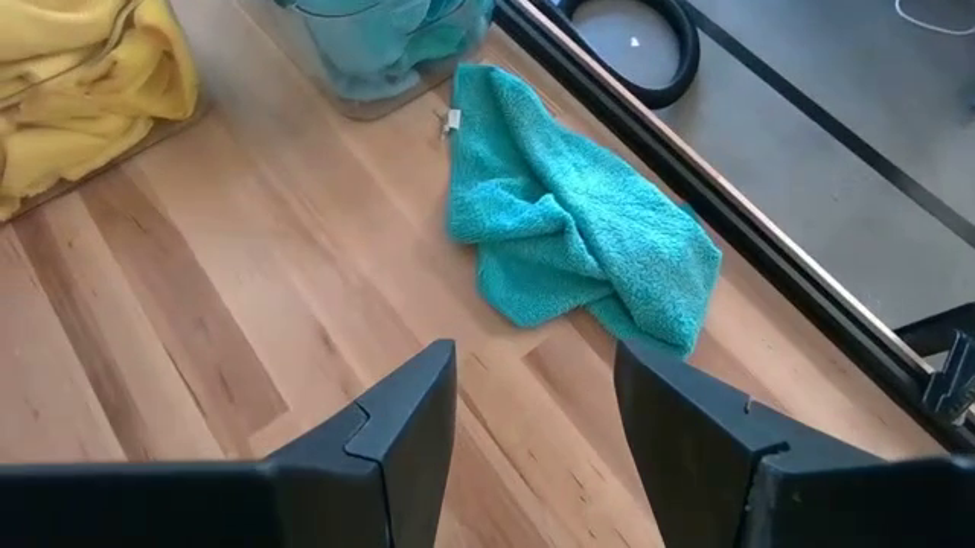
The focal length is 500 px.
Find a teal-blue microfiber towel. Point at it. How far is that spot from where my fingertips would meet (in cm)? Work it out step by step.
Where the fingertips would meet: pixel (544, 358), depth ≈ 10.9 cm
Teal-blue microfiber towel: pixel (587, 242), depth ≈ 33.8 cm
Ahead = object depth − fingertip depth = 33.8 − 10.9 = 22.9 cm
Right of the fingertips ≈ 5.2 cm
Down from the fingertips ≈ -4.0 cm
Distance = √(ahead² + right² + down²) = √(22.9² + 5.2² + (-4.0)²) = 23.8 cm
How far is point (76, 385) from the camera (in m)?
0.302
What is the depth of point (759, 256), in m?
0.366
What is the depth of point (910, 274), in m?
1.391
